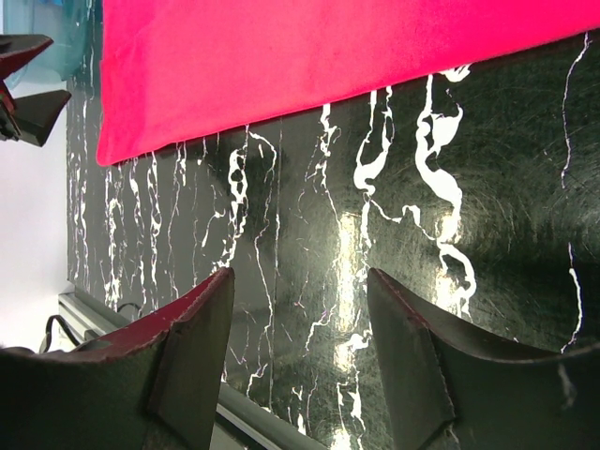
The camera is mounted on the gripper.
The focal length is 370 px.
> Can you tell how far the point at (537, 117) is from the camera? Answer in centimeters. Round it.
15 centimeters
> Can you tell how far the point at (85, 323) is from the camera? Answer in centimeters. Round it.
60 centimeters
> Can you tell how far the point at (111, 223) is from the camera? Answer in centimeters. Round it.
51 centimeters
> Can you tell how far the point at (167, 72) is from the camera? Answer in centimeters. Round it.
37 centimeters
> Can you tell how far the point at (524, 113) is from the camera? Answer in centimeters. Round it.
15 centimeters
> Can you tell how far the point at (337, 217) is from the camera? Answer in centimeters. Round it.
23 centimeters
